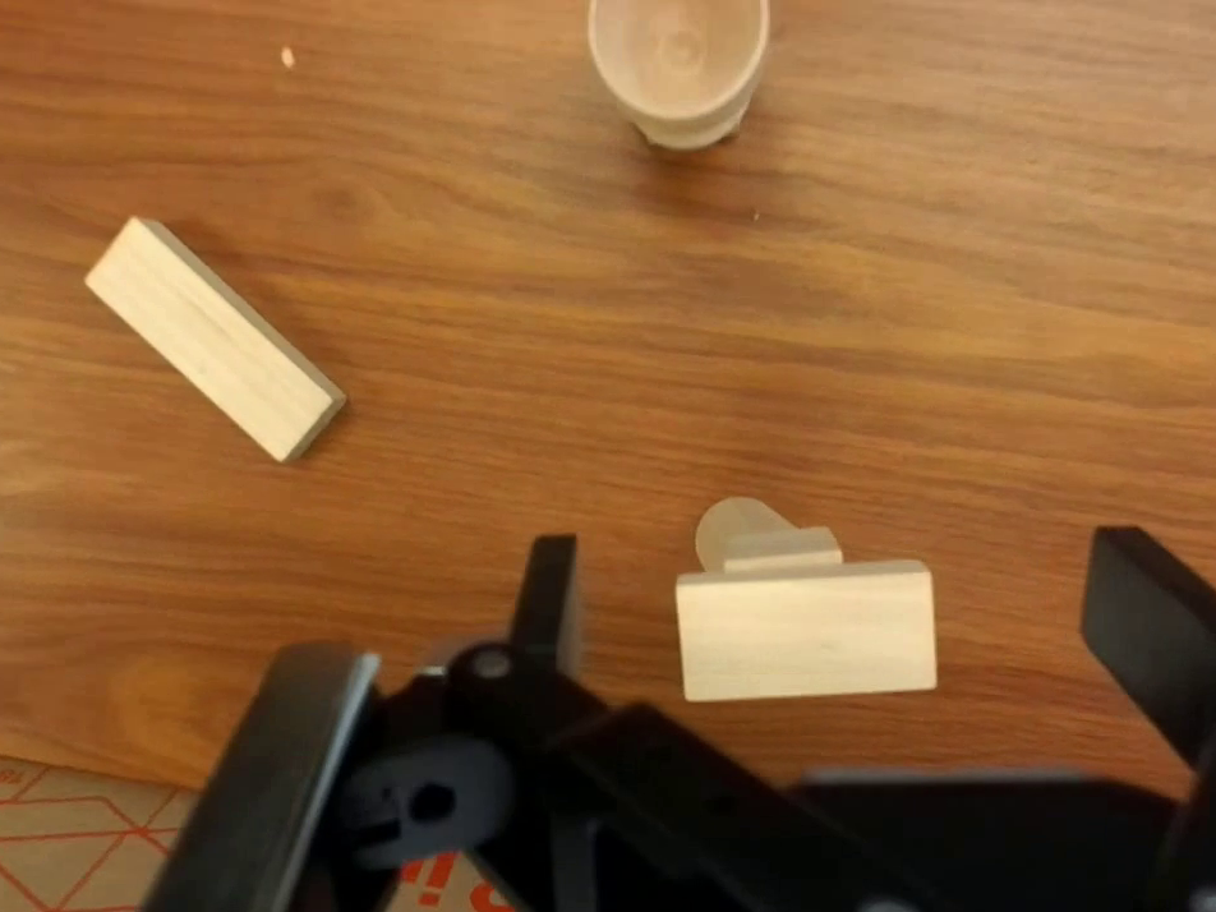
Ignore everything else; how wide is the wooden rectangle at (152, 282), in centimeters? I'd put it at 3.3 cm.
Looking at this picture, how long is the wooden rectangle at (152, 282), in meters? About 0.093 m, I think.
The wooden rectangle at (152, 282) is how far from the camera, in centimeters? About 31.8 cm.
